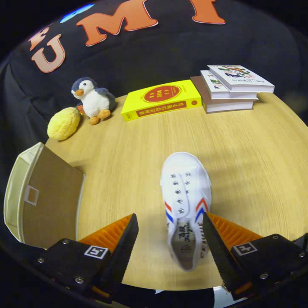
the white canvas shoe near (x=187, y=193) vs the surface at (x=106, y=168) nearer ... The white canvas shoe near (x=187, y=193)
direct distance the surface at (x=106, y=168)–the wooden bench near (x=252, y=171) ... 34.8 centimetres
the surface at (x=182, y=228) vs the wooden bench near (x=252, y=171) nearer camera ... The surface at (x=182, y=228)
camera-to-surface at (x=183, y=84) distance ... 46.0 centimetres
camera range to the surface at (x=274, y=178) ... 20.2 centimetres
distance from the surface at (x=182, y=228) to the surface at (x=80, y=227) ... 25.8 centimetres
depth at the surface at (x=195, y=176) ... 21.3 centimetres
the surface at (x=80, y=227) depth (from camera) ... 26.2 centimetres
